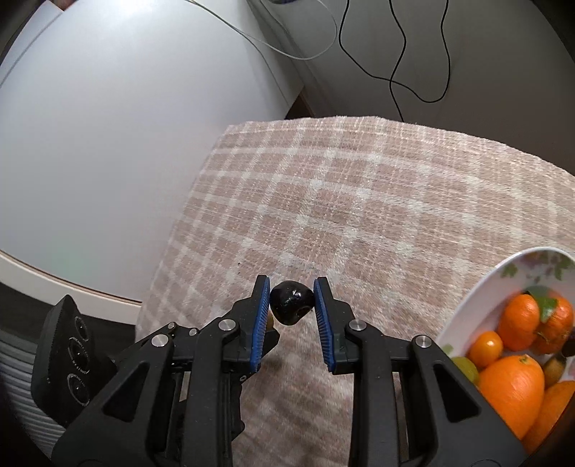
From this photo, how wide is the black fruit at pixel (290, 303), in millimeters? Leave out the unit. 26
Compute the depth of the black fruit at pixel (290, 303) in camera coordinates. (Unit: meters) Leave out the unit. 0.119
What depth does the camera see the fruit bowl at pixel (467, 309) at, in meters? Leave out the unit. 0.093
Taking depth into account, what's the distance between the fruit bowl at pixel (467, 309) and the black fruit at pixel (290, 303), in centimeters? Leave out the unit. 10.8
